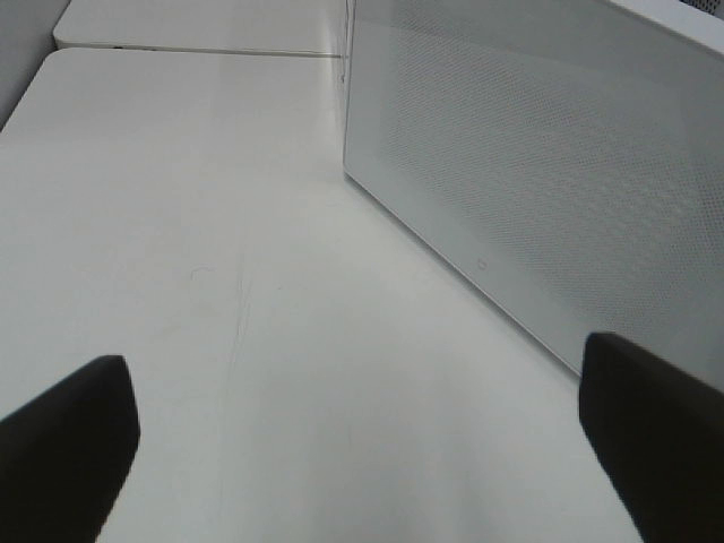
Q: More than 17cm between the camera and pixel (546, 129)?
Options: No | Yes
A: Yes
